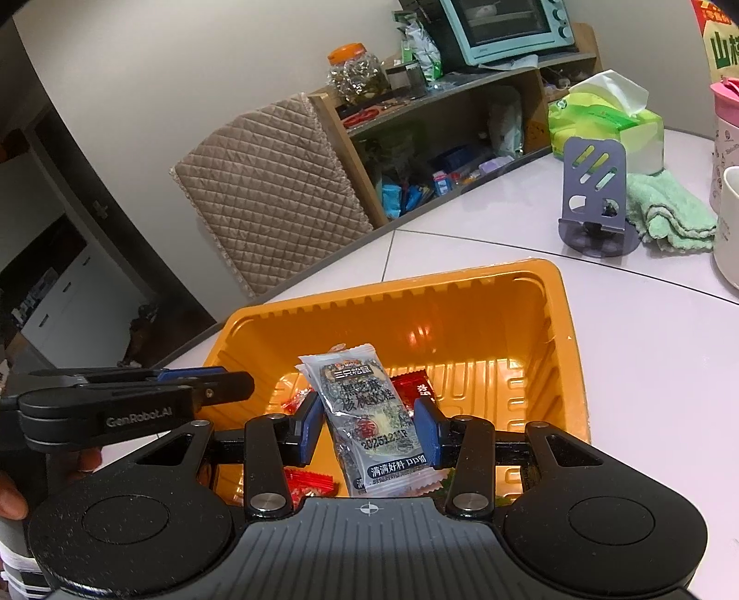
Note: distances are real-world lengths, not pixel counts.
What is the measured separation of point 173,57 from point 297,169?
2.007 feet

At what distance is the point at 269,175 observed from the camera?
0.86m

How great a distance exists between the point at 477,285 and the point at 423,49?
0.98m

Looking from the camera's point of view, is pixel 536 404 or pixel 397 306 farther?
pixel 397 306

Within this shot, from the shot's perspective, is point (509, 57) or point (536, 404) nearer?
point (536, 404)

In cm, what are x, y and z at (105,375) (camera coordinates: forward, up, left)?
(16.9, -3.5, 16.5)

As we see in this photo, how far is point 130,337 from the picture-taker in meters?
2.31

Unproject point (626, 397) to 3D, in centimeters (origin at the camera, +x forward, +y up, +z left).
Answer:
(17.5, -5.1, -16.8)

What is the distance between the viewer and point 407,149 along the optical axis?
3.607ft

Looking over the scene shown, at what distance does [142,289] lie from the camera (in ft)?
8.61

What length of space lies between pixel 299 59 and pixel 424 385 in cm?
108.5

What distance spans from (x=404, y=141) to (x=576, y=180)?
985 mm

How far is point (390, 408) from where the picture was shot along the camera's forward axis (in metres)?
0.14

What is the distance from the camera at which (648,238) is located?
0.23 meters

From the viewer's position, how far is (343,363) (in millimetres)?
156

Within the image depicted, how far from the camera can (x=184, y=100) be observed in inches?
32.36

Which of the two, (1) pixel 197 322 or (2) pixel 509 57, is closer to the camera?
(2) pixel 509 57
